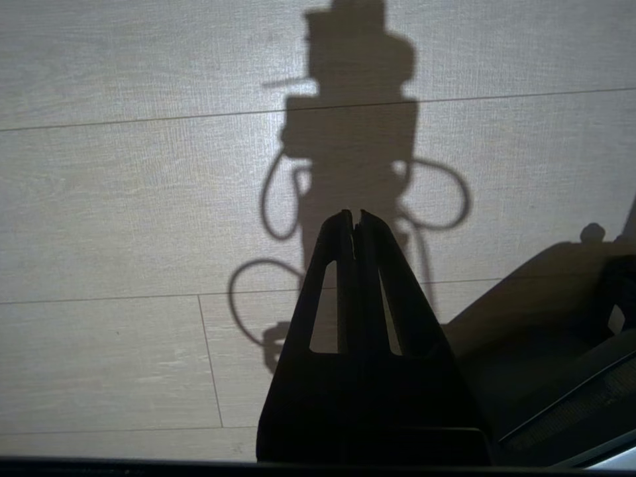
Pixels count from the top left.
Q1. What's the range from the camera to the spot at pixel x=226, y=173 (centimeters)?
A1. 45.1 centimeters.

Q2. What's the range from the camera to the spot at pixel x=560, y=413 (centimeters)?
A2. 30.8 centimeters.

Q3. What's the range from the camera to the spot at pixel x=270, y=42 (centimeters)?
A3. 41.0 centimeters.

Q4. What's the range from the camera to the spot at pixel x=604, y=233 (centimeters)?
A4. 46.7 centimeters.

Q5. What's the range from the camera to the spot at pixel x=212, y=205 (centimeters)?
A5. 46.3 centimeters.

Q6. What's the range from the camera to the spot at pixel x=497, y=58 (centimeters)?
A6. 41.1 centimeters.

